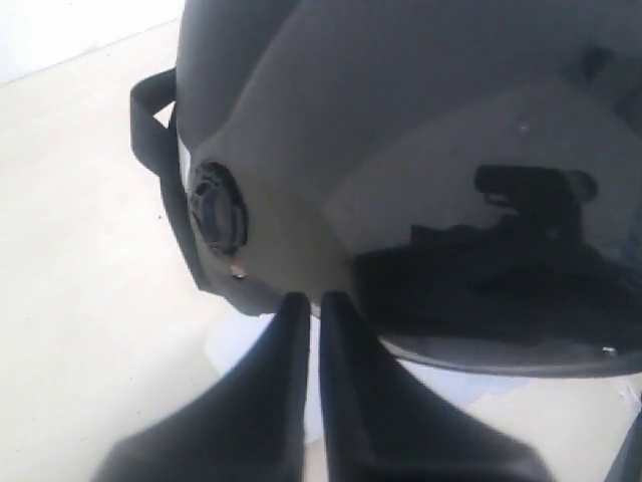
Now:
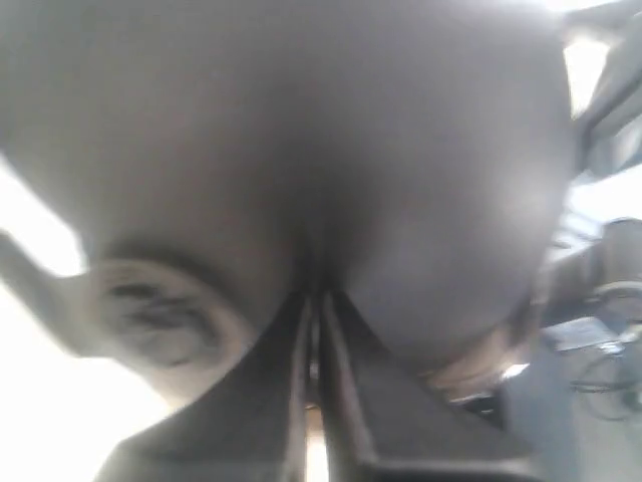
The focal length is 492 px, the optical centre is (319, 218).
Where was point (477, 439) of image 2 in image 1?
on the gripper
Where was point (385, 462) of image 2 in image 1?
on the gripper
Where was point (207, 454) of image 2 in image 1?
on the gripper
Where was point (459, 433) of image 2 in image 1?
on the gripper
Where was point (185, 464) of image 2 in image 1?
on the gripper
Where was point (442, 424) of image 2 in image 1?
on the gripper
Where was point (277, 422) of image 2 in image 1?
on the gripper
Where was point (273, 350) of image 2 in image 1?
on the gripper
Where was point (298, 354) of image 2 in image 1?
on the gripper
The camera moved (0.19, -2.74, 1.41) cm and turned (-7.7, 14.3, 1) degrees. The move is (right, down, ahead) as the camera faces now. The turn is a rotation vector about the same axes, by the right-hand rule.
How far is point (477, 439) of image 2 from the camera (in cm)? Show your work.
In image 1: it moves with the camera, so can't triangulate
Depth by eye ≈ 5.9 cm
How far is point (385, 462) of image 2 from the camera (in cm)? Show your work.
In image 1: it moves with the camera, so can't triangulate
Depth by eye ≈ 5.1 cm
